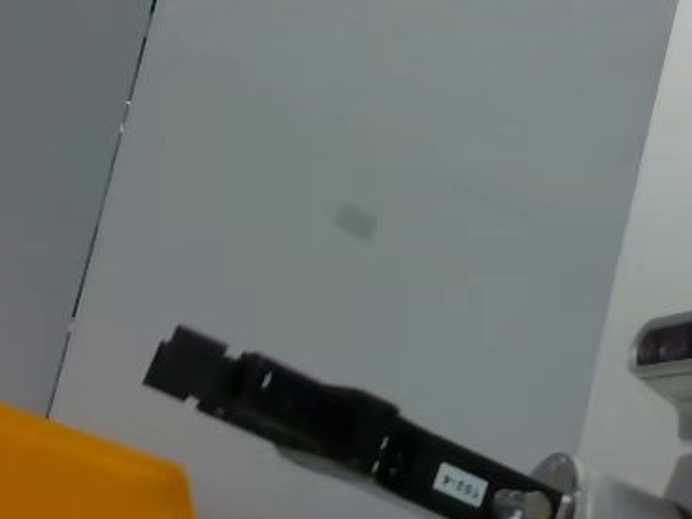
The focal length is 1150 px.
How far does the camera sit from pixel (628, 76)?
898 millimetres
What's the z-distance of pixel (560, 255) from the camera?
894 millimetres
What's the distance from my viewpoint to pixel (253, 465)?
895 millimetres
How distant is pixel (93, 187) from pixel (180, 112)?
92 millimetres
